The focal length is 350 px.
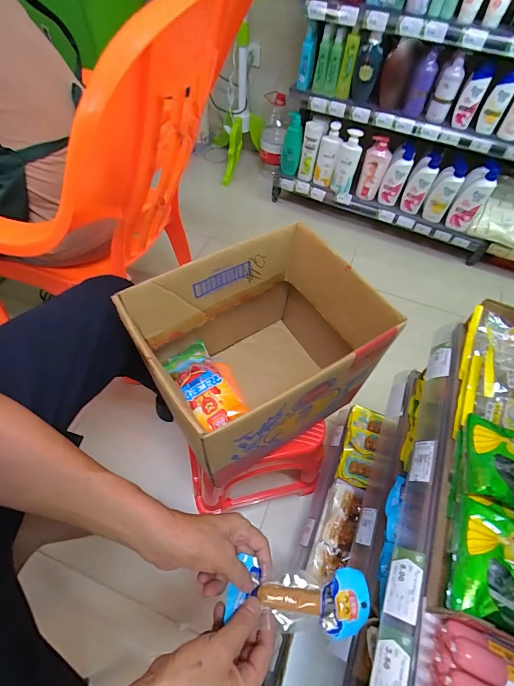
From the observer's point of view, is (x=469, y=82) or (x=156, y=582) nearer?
(x=156, y=582)

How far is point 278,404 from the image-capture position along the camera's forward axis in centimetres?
43.3

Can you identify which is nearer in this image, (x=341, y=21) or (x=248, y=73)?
(x=341, y=21)

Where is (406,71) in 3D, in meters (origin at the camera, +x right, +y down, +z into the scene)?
(0.521, -0.945, 1.203)

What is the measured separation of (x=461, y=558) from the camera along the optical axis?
0.355 metres

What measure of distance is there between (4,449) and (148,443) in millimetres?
740

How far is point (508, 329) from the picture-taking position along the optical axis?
0.510 metres

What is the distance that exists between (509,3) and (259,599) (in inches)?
60.14

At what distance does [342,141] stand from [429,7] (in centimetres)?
41.9

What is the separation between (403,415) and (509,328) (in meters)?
0.245

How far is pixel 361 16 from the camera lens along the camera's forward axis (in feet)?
3.629

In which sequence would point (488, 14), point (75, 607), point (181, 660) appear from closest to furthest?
point (181, 660)
point (75, 607)
point (488, 14)

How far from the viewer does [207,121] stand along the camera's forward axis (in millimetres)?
1538

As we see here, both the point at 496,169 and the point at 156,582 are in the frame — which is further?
the point at 496,169

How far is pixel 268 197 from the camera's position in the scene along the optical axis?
5.073 feet

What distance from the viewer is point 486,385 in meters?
0.457

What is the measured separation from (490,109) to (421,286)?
63.1cm

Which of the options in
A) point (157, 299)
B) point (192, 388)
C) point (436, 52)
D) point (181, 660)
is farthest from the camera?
point (436, 52)

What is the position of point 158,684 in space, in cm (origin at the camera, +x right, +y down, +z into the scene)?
(-8.9, 30.7, 31.0)

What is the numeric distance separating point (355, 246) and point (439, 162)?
41.8 centimetres

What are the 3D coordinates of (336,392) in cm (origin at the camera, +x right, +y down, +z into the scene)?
(12.9, 8.1, 56.1)

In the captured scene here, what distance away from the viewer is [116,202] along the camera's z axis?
1.880ft

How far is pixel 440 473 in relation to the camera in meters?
0.449
